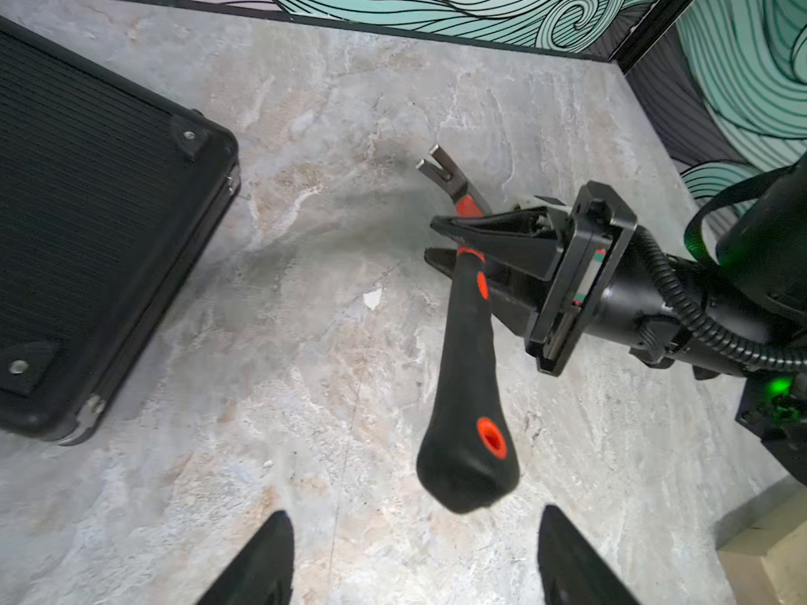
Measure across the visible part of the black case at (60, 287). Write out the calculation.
True size ≈ 24.0 cm
Endpoints: (60, 47), (60, 442)
Size in the image = 442 - 47 = 395 px
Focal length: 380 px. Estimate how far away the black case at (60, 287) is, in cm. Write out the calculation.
Distance = focal length · true size / size in the image = 380 · 24.0 / 395 = 23.1 cm
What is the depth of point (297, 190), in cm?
34.1
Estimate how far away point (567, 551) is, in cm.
7.7
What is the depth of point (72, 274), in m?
0.21
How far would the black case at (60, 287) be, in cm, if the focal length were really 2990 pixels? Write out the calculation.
Distance = focal length · true size / size in the image = 2990 · 24.0 / 395 = 181.7 cm
